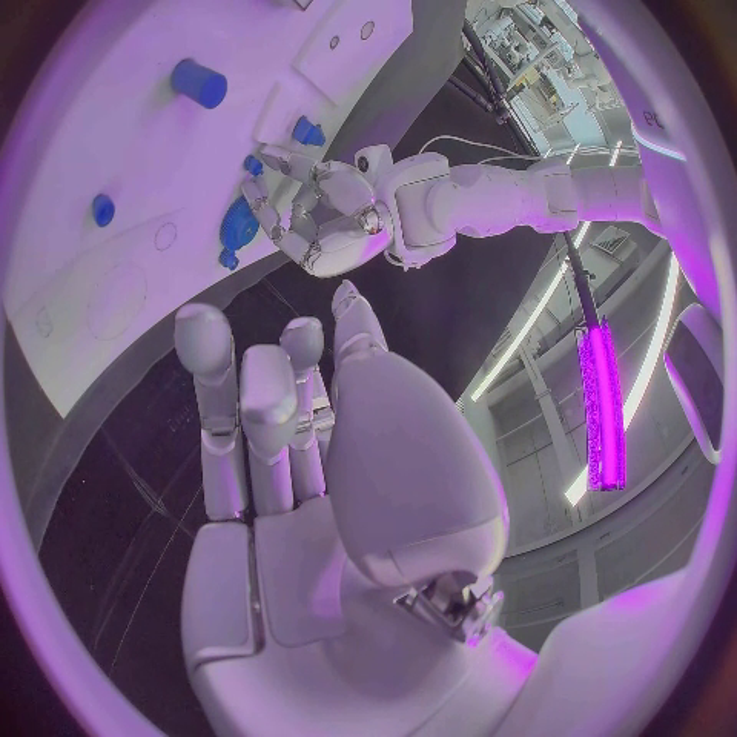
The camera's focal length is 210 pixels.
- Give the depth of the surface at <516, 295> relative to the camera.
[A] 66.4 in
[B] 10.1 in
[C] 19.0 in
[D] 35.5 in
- D
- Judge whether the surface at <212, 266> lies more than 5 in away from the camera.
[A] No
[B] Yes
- B
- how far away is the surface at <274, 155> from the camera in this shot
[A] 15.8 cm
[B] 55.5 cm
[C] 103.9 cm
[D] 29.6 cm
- A
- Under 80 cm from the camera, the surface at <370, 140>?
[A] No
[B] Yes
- B
